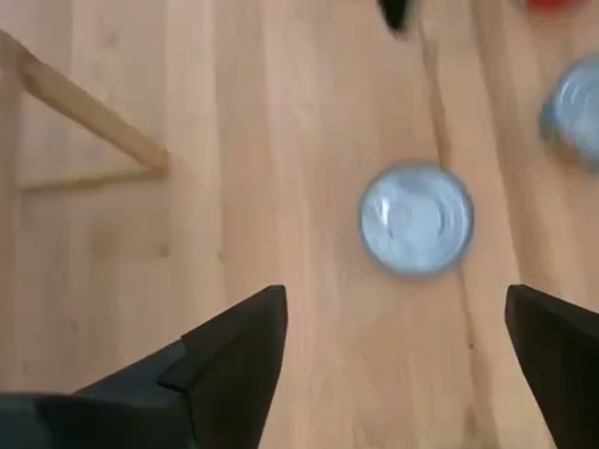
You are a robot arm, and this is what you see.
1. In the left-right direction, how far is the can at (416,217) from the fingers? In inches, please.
1.3in right
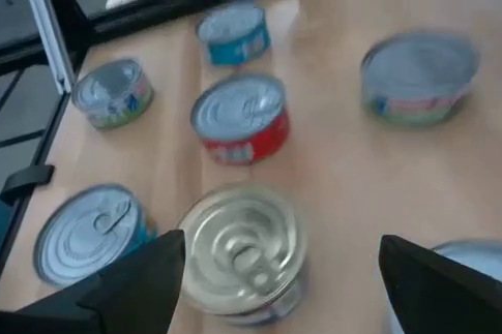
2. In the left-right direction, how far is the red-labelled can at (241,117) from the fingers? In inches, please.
0.9in left
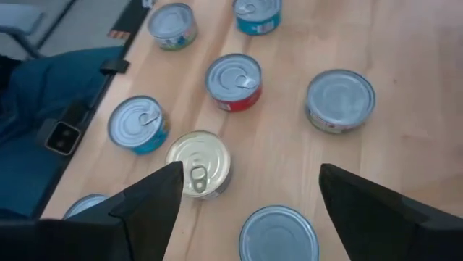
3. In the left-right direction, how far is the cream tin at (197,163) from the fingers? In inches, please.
2.2in left
